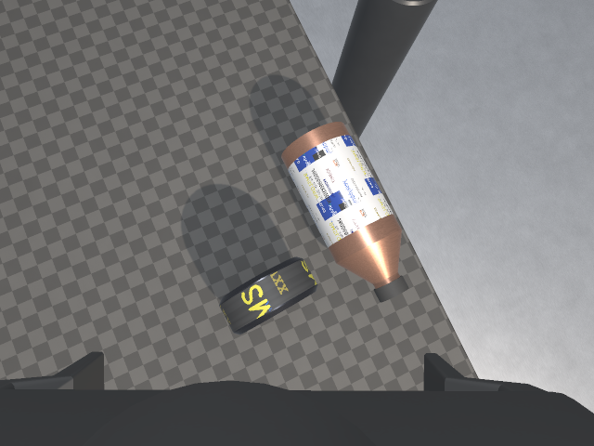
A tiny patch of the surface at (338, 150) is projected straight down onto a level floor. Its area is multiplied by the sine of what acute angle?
77 degrees.

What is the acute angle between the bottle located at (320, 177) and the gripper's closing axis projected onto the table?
63 degrees.

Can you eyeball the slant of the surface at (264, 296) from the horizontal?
7 degrees.

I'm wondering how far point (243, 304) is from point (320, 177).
13 centimeters.

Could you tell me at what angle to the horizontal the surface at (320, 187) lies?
38 degrees.

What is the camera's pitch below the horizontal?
78 degrees.

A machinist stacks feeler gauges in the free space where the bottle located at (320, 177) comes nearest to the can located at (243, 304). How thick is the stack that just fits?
3 centimeters.

